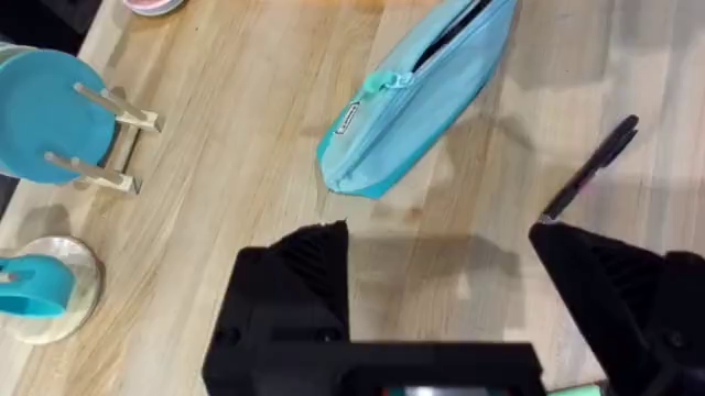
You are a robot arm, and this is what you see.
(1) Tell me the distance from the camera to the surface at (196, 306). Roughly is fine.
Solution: Around 371 mm
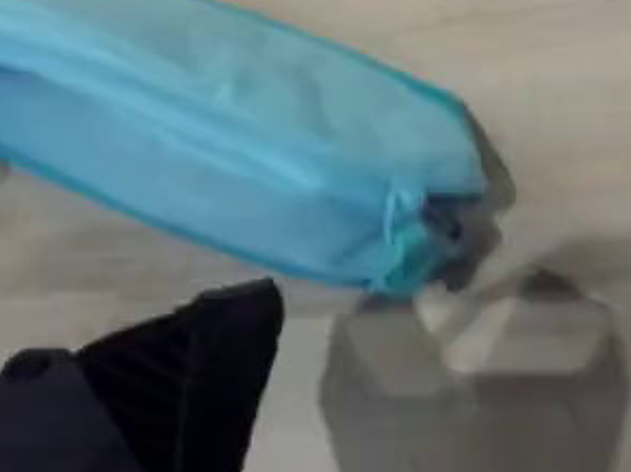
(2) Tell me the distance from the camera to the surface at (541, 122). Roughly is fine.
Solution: Around 289 mm
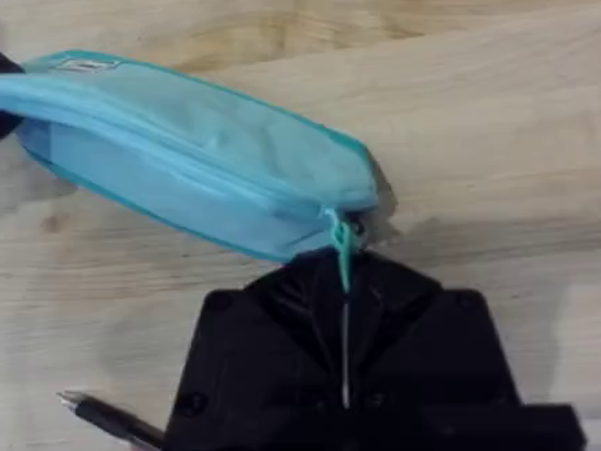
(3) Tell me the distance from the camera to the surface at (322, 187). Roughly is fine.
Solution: Around 225 mm
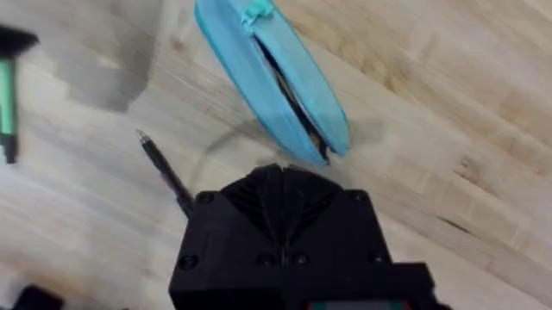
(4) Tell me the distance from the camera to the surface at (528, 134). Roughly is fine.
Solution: Around 404 mm
